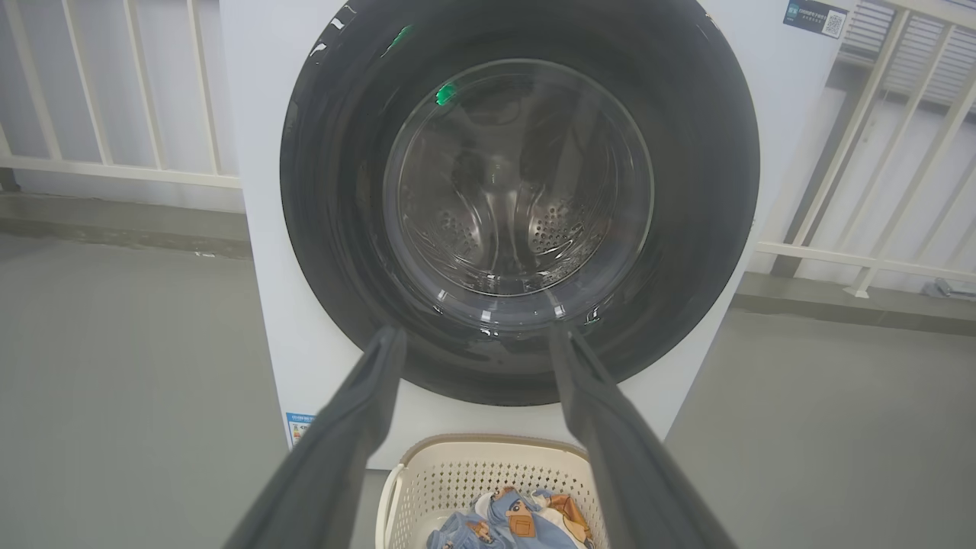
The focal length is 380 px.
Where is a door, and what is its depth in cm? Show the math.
Pixel: (710, 190)
Edges: (282, 203), (755, 203)
Apparent size = 755 - 282 = 473 px
Real size ≈ 47.8 cm
Depth = focal length * real size / apparent size = 380 * 47.8 / 473 = 38.4 cm
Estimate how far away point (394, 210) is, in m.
0.43
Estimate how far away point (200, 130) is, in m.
1.17
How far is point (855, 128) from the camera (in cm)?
121.7
